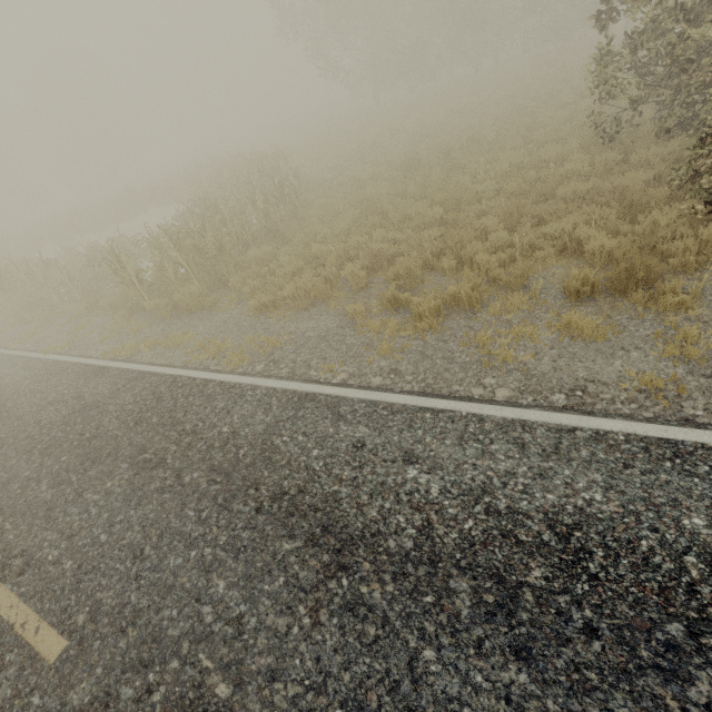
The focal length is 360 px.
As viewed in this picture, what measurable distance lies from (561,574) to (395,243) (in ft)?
26.7

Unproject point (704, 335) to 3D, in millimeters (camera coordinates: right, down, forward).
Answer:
(4194, -248, 4281)

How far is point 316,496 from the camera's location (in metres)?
3.82

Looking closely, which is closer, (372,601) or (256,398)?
(372,601)

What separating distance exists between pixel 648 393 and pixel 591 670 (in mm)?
2859

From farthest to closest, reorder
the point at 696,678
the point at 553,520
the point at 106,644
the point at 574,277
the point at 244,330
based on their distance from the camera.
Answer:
the point at 244,330
the point at 574,277
the point at 106,644
the point at 553,520
the point at 696,678

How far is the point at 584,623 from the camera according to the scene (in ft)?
8.07

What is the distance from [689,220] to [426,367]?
16.4 ft

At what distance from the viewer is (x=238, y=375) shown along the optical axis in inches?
244

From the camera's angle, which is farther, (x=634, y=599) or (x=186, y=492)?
(x=186, y=492)

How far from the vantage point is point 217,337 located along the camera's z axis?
25.6ft

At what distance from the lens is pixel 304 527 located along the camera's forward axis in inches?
141

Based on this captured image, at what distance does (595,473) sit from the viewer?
324 centimetres

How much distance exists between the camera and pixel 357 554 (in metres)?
3.23

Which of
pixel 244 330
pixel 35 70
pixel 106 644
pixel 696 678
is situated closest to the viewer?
pixel 696 678

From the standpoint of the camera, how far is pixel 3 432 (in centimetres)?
675

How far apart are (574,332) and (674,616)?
11.0 ft

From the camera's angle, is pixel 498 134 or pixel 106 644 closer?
pixel 106 644

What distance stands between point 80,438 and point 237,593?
4427 mm

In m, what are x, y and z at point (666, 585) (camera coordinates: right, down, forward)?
(2.19, 1.61, 2.50)

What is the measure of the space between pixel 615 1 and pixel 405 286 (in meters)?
26.9
